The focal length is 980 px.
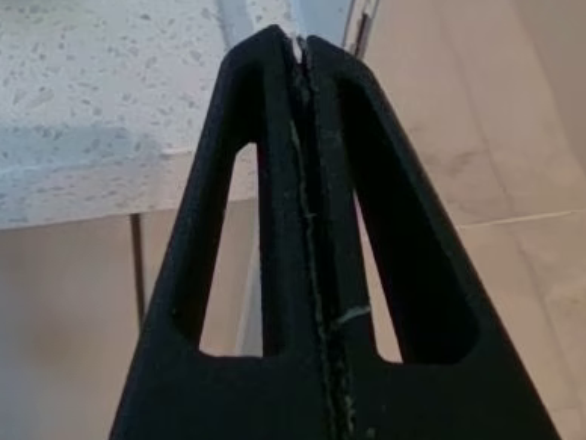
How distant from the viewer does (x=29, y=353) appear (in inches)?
18.10

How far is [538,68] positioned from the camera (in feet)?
0.902

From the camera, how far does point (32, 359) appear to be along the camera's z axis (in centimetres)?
46.4

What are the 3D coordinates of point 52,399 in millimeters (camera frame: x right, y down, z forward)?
(-132, 96, 523)

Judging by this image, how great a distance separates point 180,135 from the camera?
1.087 feet

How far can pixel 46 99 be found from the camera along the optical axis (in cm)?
33.0

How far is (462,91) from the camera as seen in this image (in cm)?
28.1

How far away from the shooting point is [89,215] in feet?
1.113

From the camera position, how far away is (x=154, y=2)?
35.5 centimetres

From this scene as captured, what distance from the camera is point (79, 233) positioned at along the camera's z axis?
36.4 cm

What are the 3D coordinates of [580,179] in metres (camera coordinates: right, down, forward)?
(0.095, -0.014, 0.338)
